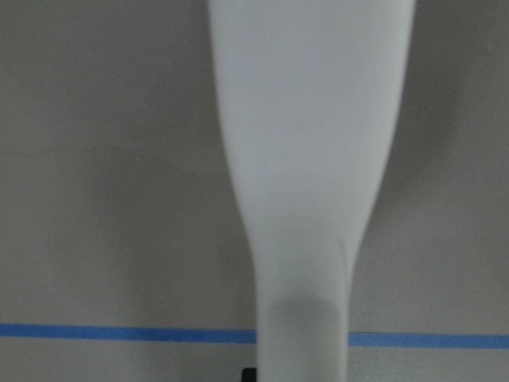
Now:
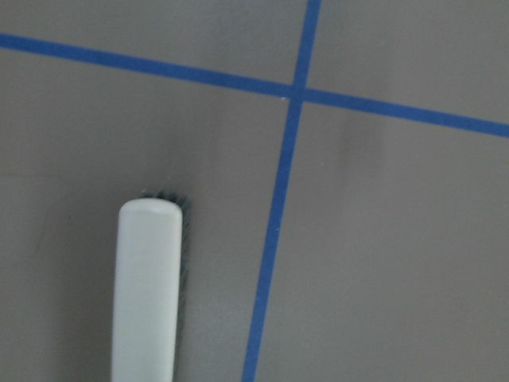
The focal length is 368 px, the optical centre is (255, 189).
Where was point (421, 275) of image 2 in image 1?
out of view
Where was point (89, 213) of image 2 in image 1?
out of view
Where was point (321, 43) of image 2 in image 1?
out of view
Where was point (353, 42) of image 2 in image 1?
out of view
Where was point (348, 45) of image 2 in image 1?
out of view
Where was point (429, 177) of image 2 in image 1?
out of view
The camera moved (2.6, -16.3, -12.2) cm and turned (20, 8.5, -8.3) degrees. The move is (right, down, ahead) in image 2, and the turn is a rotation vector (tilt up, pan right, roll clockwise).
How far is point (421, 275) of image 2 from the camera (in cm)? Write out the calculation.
Same point in image 1: out of view, so can't triangulate
Estimated depth ≈ 28.9 cm
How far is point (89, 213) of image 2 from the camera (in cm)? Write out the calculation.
Same point in image 1: out of view, so can't triangulate
Estimated depth ≈ 27.1 cm
